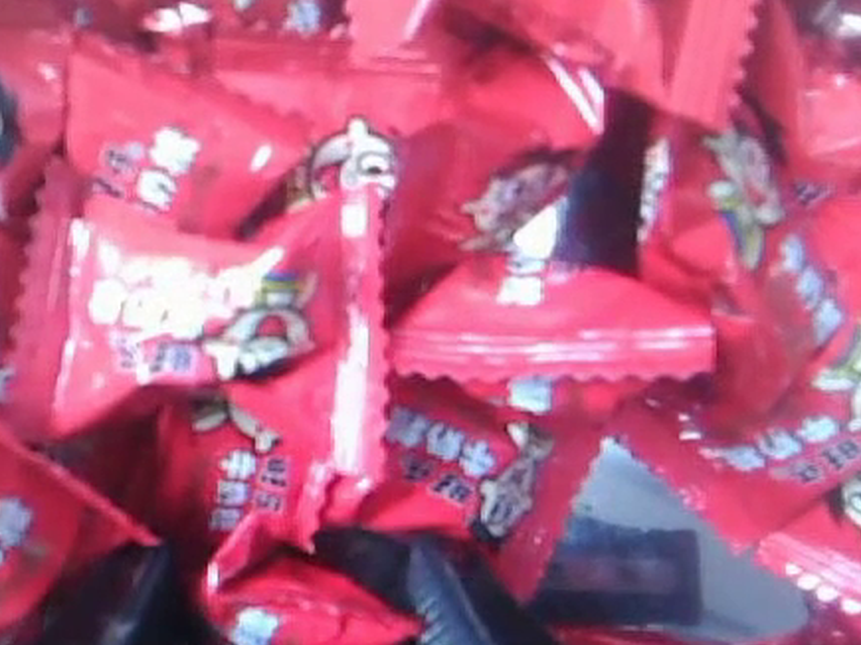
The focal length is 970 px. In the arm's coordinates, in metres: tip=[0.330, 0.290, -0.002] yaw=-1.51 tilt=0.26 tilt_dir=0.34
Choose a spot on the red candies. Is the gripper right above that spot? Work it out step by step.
Red candies: at (202, 319)
Going straight down, the gripper lands at: (291, 605)
Gap right in the picture ≈ -0.009 m
Gap up in the picture ≈ 0.036 m
Picture right, in the arm's axes = (cos(yaw), sin(yaw)) = (cos(-1.51), sin(-1.51)) = (0.061, -0.998)
Picture up, in the arm's axes = (-sin(yaw), cos(yaw)) = (0.998, 0.061)
Move = gap right · picture right + gap up · picture up = -0.009 · (0.061, -0.998) + 0.036 · (0.998, 0.061) = (0.035, 0.011) m
Target = tip + move = (0.330, 0.290) + (0.035, 0.011) = (0.365, 0.301) m
Length of the move = √(0.035² + 0.011²) = 0.037 m
Lined up (within 0.02 m)? 0.037 ≥ 0.02, so no
